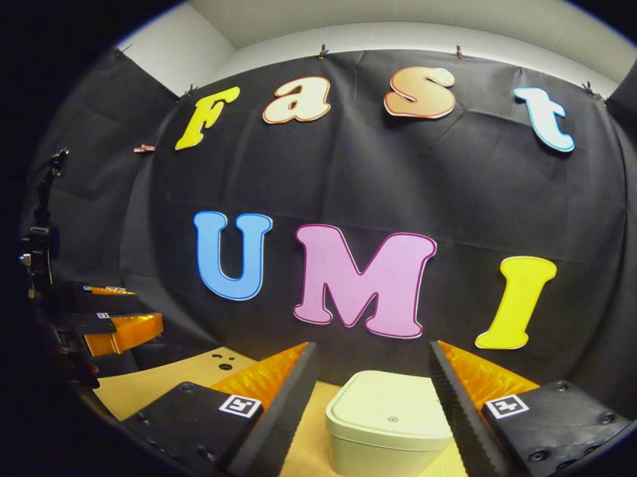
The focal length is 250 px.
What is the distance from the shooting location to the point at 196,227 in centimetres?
72.6

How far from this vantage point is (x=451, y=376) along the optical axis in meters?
0.085

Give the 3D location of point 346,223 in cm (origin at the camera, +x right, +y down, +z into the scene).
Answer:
(6.5, -4.1, 56.0)

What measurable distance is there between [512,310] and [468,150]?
443 mm

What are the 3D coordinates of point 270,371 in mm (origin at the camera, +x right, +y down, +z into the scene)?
(-30, 78, 109)

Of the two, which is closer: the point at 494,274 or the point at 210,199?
the point at 494,274

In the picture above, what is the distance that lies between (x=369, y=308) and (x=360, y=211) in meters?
0.265

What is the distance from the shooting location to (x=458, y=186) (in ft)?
1.483

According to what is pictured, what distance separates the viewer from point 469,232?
1.464ft

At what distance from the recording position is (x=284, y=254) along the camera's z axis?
0.631 meters

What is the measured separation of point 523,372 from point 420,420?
0.459 metres

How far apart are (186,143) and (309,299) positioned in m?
0.778

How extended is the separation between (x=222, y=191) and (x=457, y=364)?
2.376 feet

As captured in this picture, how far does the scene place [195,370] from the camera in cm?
66.2

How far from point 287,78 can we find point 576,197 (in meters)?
0.918

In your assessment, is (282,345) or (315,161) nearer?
(315,161)

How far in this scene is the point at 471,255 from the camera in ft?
1.464

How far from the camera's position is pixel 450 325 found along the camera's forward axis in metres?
0.475

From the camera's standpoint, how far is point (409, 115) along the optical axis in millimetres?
494

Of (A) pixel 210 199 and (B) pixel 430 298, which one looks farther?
(A) pixel 210 199

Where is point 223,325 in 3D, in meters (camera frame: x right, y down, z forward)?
(-0.367, 0.351, 0.791)
